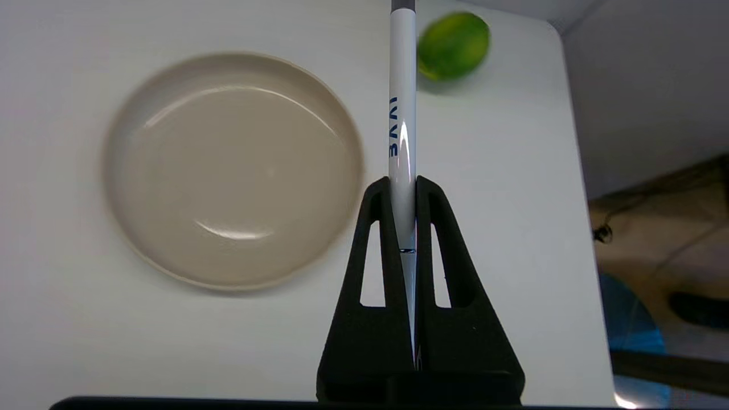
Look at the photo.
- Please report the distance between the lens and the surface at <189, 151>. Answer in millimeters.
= 352
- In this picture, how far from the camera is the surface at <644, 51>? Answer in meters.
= 0.50
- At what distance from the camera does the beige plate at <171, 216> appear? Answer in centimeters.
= 33
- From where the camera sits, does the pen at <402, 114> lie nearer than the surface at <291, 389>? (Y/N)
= Y.
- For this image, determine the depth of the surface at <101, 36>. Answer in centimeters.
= 37
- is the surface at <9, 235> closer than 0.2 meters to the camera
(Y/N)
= N.
